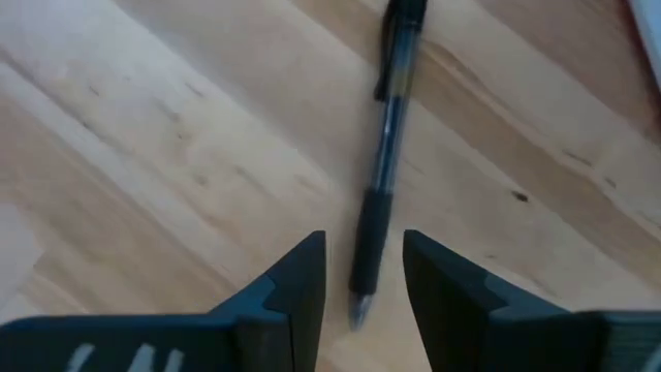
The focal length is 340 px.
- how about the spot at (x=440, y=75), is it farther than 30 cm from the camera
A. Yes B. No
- B.
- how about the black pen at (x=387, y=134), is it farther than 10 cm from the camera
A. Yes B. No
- A.
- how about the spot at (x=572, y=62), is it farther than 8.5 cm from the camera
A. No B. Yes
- B.
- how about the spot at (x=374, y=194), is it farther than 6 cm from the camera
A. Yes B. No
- A.
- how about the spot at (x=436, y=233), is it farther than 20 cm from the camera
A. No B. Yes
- A.
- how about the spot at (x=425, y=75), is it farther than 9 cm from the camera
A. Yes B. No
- A.
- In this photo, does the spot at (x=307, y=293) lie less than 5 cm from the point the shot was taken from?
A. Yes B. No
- B.
